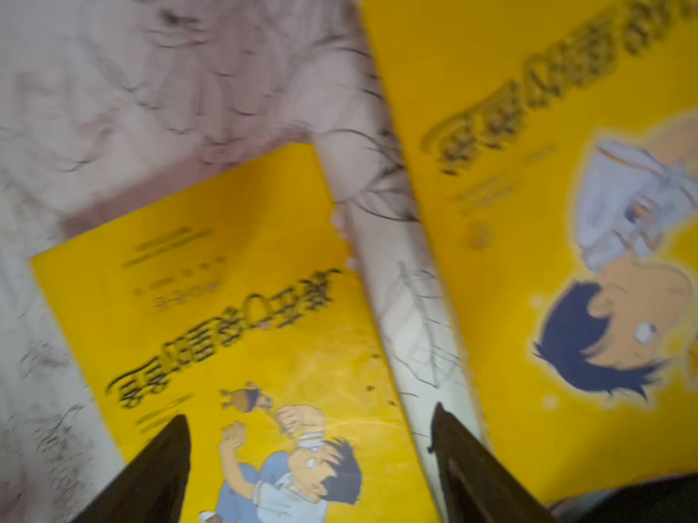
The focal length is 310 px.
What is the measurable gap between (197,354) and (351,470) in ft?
0.300

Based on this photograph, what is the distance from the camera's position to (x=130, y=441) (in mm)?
149

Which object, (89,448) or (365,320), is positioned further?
(89,448)

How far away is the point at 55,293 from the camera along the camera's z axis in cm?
13.1

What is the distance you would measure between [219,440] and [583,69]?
200 millimetres

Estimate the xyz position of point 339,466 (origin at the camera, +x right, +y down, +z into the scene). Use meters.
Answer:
(-0.006, 0.093, 0.154)

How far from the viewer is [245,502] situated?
15.9cm

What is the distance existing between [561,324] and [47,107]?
0.235m

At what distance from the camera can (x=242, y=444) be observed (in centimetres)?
15.1

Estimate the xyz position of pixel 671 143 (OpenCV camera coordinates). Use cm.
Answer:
(9.9, -3.5, 11.1)

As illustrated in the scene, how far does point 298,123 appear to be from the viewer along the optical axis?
0.419 feet

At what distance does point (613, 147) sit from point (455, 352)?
9.1cm

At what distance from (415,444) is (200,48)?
0.627 ft

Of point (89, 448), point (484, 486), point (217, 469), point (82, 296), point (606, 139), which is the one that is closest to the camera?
point (484, 486)

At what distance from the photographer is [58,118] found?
0.130 metres

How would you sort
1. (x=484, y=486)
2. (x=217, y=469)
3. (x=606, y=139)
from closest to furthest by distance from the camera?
1. (x=484, y=486)
2. (x=606, y=139)
3. (x=217, y=469)

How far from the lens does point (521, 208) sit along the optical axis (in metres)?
0.115

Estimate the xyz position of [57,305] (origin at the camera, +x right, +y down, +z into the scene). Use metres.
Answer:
(-0.139, 0.020, 0.132)

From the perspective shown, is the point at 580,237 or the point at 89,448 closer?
the point at 580,237

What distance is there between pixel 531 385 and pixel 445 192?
7.7 cm

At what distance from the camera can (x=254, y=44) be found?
121 millimetres

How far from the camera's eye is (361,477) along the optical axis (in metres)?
0.156

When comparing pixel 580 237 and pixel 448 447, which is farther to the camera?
pixel 580 237
